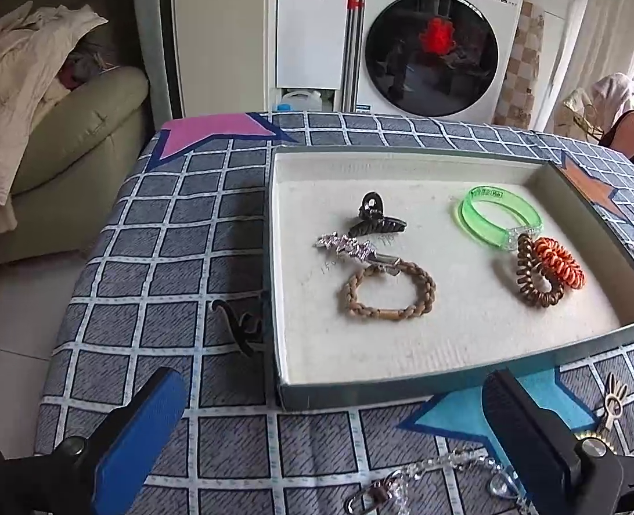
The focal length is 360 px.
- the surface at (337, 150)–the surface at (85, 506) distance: 0.30 m.
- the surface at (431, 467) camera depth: 0.15 m.
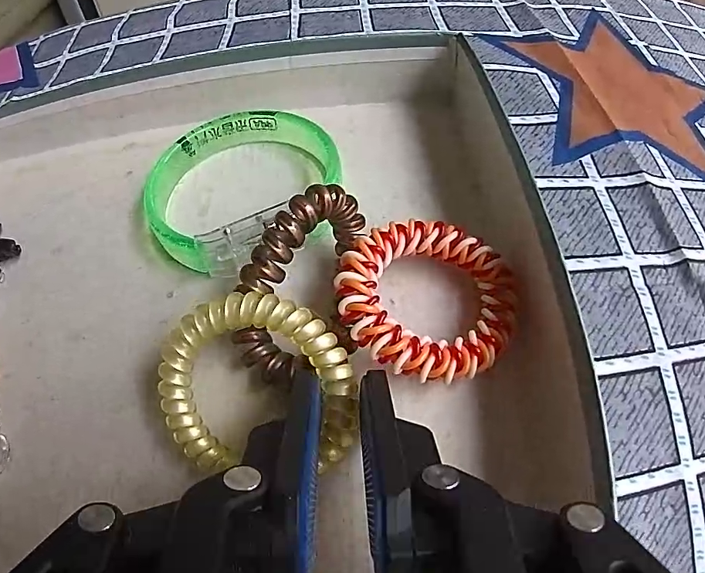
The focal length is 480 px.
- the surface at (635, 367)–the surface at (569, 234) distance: 0.06 m.
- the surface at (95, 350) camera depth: 0.15 m.
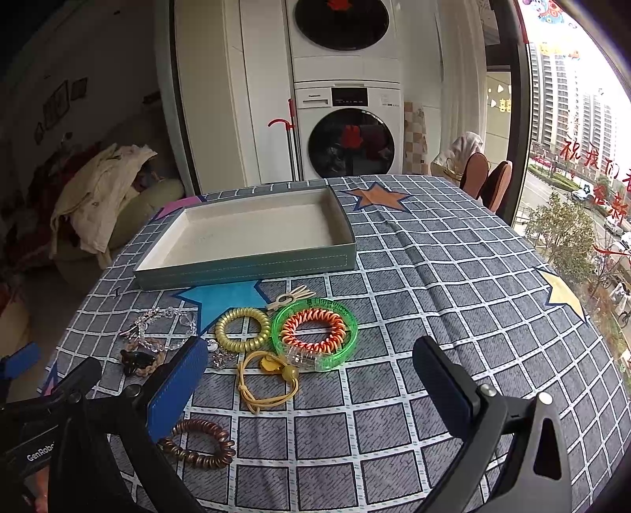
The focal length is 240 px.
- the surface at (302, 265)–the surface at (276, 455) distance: 0.20 m.
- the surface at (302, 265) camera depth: 0.28 m.
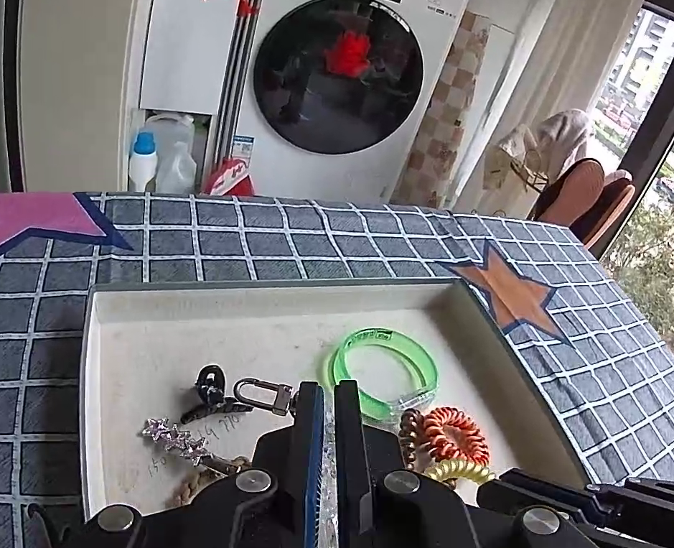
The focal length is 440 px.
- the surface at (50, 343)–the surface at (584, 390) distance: 0.44 m.
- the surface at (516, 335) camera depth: 0.39 m.
